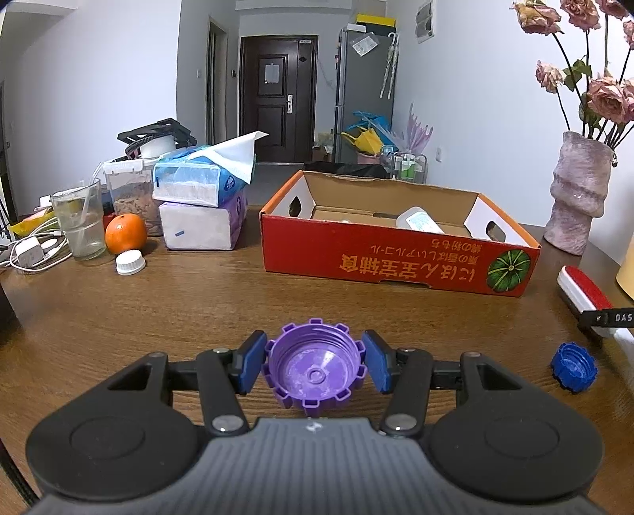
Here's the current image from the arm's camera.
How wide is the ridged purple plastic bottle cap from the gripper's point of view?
2 in
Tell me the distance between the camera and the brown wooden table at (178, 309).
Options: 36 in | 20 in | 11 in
11 in
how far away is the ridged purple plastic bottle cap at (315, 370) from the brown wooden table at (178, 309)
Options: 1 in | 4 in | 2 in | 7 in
7 in
